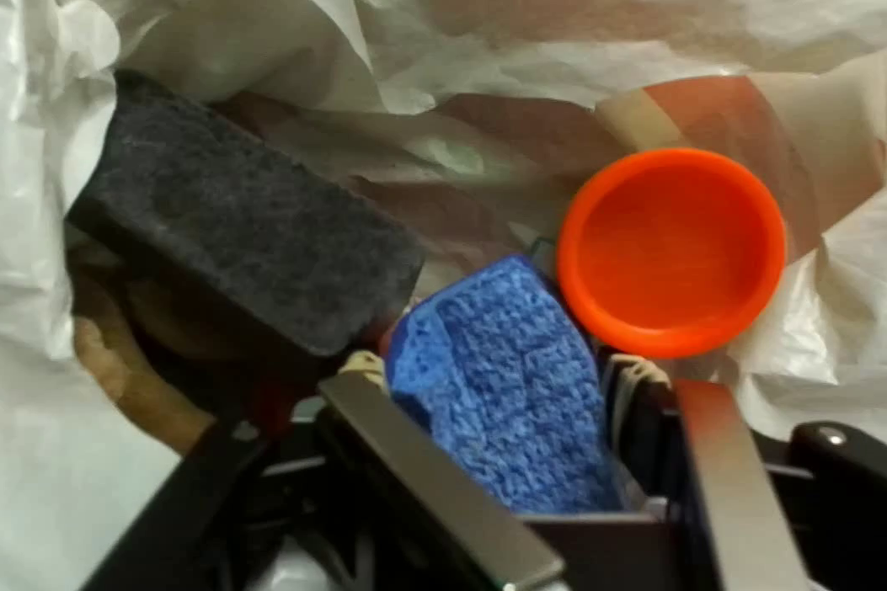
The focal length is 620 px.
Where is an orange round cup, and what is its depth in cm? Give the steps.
Position in the image: (673, 249)
Edge pixels: (671, 149), (671, 359)
Span in the image = 359 - 149 = 210 px
Physical span ≈ 5.1 cm
Depth = focal length · physical span / span in the image = 620 · 5.1 / 210 = 15.1 cm
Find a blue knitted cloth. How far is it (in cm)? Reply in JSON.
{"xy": [510, 373], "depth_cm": 14.8}
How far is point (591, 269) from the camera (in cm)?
15.6
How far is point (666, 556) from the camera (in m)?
0.082
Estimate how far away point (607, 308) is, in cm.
15.6
